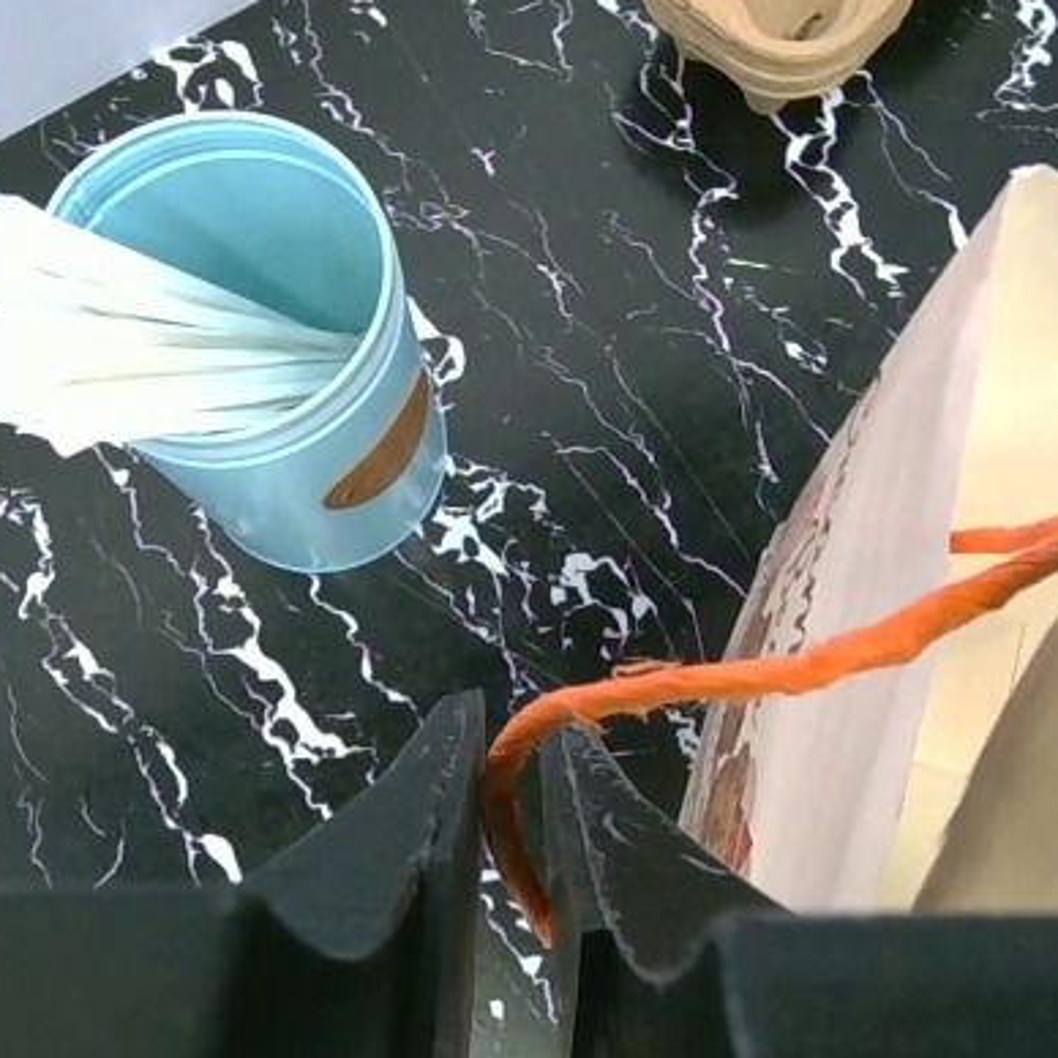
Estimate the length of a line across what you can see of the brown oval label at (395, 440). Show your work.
True size ≈ 4.8 cm
Endpoints: (346, 508), (429, 396)
Apparent size = √((429 - 346)² + (508 - 396)²) = 139 px
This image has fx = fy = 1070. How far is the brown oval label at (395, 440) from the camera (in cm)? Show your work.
Depth = focal length × true size / apparent size = 1070 × 4.8 / 139 = 36.9 cm
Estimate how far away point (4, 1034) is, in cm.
3.1
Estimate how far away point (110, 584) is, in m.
0.443
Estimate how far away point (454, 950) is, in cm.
9.8
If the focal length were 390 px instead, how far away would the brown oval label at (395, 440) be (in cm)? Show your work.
Depth = focal length × true size / apparent size = 390 × 4.8 / 139 = 13.5 cm
